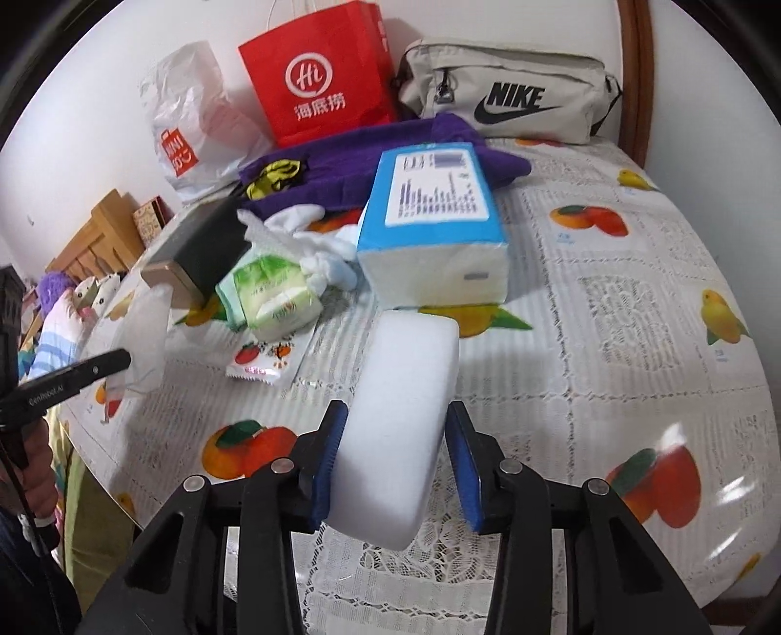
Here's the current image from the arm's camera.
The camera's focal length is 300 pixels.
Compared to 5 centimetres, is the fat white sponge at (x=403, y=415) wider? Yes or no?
no

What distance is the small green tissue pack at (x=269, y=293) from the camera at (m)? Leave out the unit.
0.202

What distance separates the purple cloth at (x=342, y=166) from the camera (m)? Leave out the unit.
0.387

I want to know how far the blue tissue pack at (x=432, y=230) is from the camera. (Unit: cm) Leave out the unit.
16.6

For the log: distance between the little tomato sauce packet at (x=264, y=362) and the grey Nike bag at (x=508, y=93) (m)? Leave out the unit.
0.473

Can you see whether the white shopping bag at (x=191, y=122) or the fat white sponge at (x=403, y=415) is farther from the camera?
white shopping bag

